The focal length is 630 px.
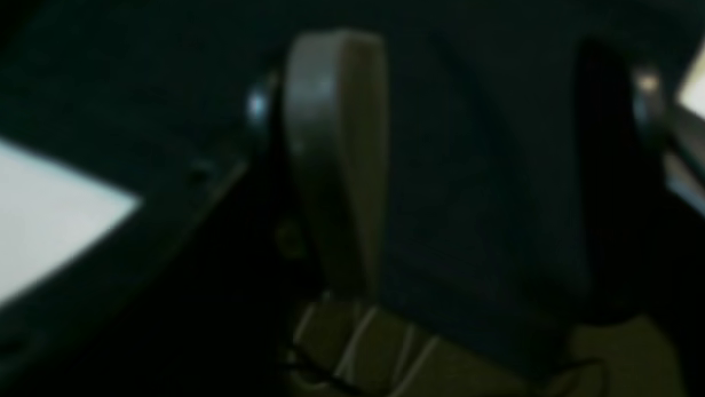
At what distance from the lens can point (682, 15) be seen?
6.97 inches

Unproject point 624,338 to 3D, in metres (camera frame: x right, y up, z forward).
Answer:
(0.075, -0.039, 0.168)

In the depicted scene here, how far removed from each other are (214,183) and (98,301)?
0.022 metres

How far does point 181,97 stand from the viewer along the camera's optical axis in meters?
0.182

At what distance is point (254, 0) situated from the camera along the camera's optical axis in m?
0.185

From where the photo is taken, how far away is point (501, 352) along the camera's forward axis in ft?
0.557

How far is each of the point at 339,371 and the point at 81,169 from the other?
0.085 meters

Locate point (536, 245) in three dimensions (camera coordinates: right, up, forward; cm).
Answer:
(5.1, -1.3, 17.2)

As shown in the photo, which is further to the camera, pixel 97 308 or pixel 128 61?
pixel 128 61

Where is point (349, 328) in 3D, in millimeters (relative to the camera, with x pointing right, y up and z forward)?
(0, -34, 172)

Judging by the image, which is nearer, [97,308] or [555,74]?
[97,308]

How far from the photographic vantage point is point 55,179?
182 mm

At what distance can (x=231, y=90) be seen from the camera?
182 millimetres

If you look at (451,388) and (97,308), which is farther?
(451,388)

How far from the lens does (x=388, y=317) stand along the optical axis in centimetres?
17.2

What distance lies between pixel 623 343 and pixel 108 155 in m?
0.148

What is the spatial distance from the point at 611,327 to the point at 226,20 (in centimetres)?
13.8

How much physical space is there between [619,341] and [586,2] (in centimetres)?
10.0

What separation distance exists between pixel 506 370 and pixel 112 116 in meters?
0.125

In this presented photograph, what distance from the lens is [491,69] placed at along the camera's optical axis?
0.179 metres

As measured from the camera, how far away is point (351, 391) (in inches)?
6.71
